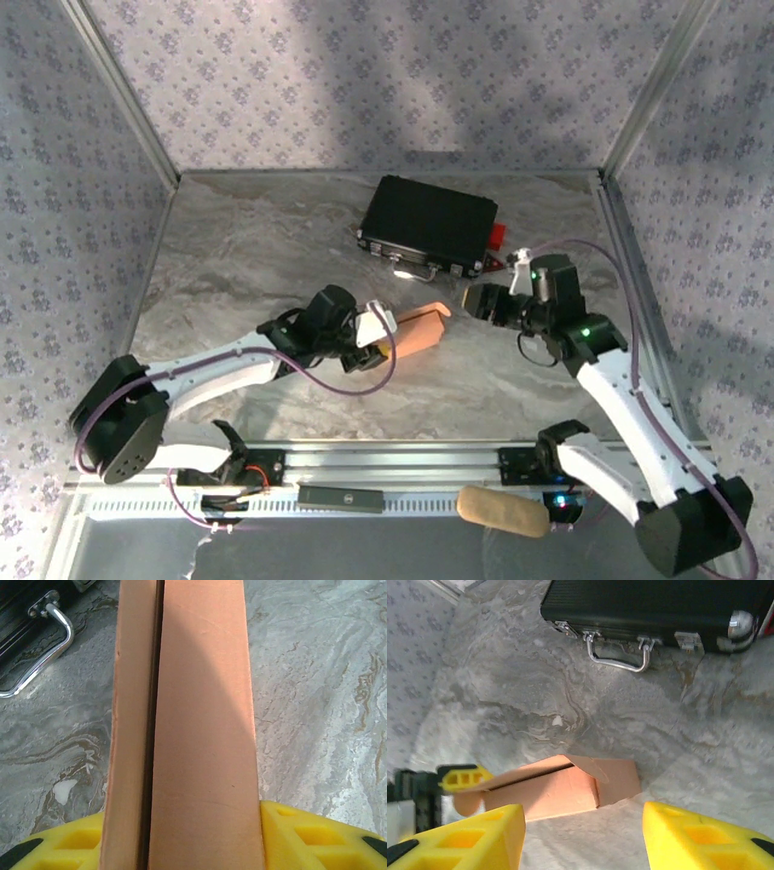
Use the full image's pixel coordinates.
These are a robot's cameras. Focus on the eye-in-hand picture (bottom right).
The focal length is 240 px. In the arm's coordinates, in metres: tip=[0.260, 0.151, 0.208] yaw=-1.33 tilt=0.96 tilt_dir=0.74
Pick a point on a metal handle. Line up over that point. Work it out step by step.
Metal handle: at (619, 658)
Where the gripper would land: (689, 811)
Offset right in the image ≈ -0.058 m
Offset up in the image ≈ 0.210 m
Image right, in the arm's axes = (cos(yaw), sin(yaw)) = (cos(-1.33), sin(-1.33)) = (0.238, -0.971)
Image up, in the arm's axes = (-sin(yaw), cos(yaw)) = (0.971, 0.238)
Move = offset right · image right + offset up · image up = -0.058 · (0.238, -0.971) + 0.210 · (0.971, 0.238) = (0.190, 0.106) m
Target = tip + move = (0.260, 0.151) + (0.190, 0.106) = (0.450, 0.257) m
Length of the move = √(0.190² + 0.106²) = 0.218 m
Lined up before moving (within 0.02 m)? 0.218 ≥ 0.02, so no
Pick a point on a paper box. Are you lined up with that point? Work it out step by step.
Paper box: at (562, 791)
Where the gripper would land: (689, 811)
Offset right in the image ≈ -0.080 m
Offset up in the image ≈ 0.020 m
Image right, in the arm's axes = (cos(yaw), sin(yaw)) = (cos(-1.33), sin(-1.33)) = (0.238, -0.971)
Image up, in the arm's axes = (-sin(yaw), cos(yaw)) = (0.971, 0.238)
Move = offset right · image right + offset up · image up = -0.080 · (0.238, -0.971) + 0.020 · (0.971, 0.238) = (0.000, 0.082) m
Target = tip + move = (0.260, 0.151) + (0.000, 0.082) = (0.260, 0.233) m
Length of the move = √(0.000² + 0.082²) = 0.082 m
Lined up (within 0.02 m)? 0.082 ≥ 0.02, so no
